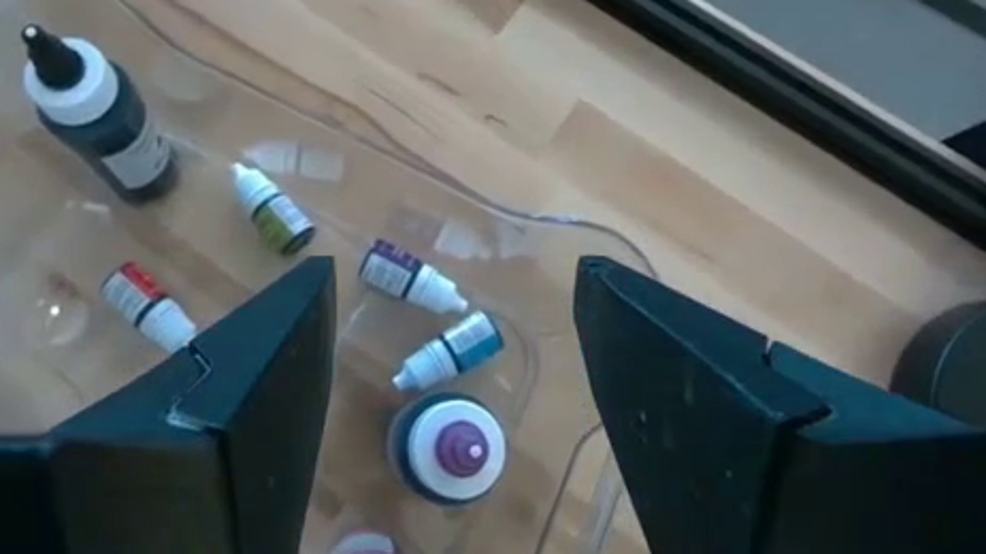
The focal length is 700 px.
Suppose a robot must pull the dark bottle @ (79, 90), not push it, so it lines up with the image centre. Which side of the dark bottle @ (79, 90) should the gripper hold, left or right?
right
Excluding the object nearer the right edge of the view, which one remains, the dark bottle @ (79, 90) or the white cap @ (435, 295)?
the dark bottle
